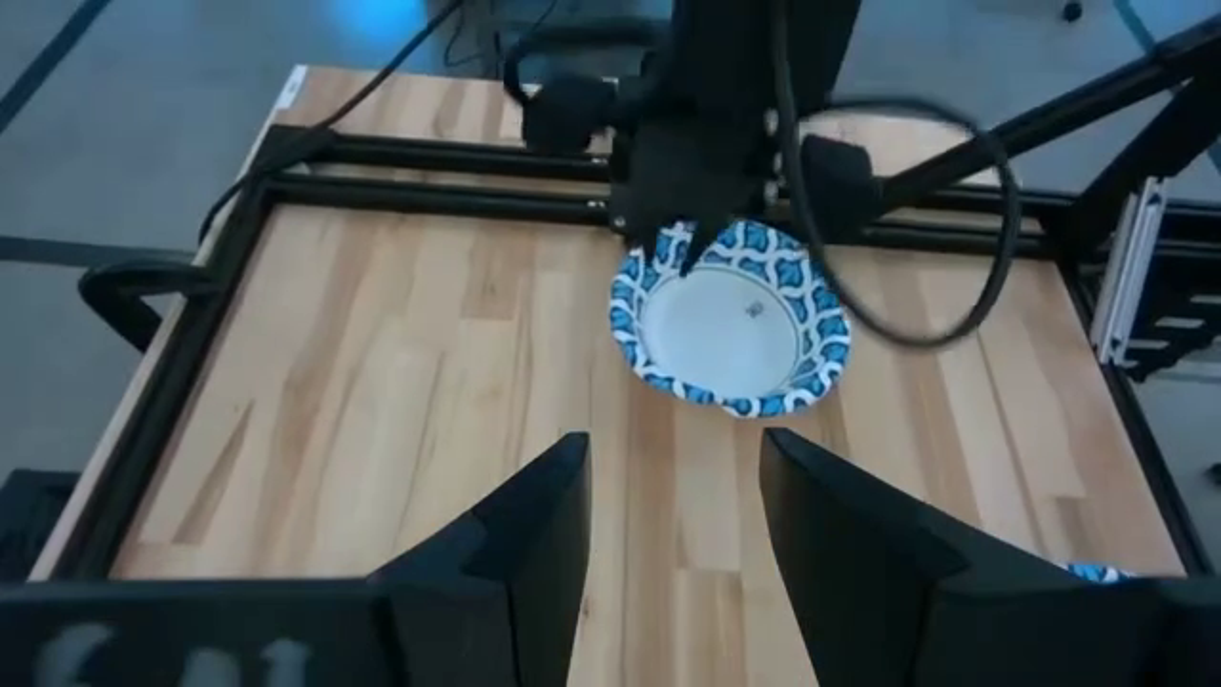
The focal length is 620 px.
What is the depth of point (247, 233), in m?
0.523
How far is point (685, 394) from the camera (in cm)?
43.3
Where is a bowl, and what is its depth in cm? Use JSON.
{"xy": [731, 333], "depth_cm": 51.0}
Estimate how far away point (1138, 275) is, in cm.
50.8
